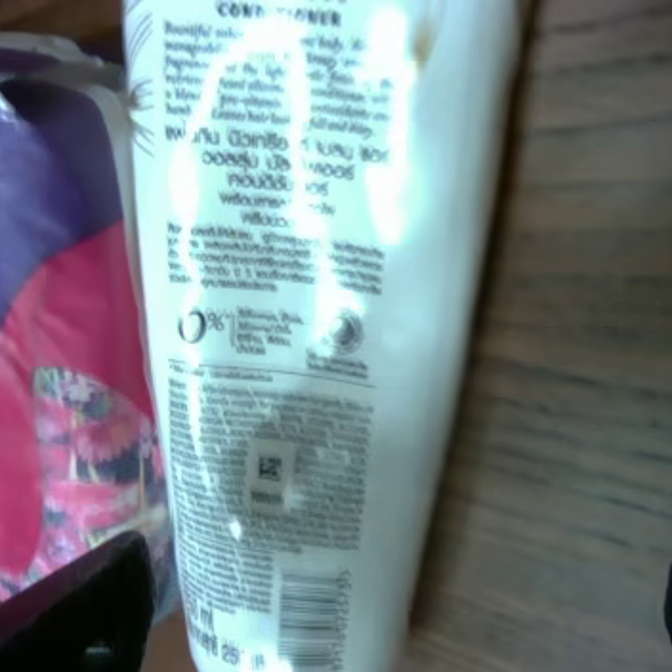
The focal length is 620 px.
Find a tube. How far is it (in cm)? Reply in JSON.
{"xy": [317, 105], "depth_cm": 9.4}
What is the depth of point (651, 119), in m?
0.099
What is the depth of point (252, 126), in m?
0.096
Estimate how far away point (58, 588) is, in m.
0.073
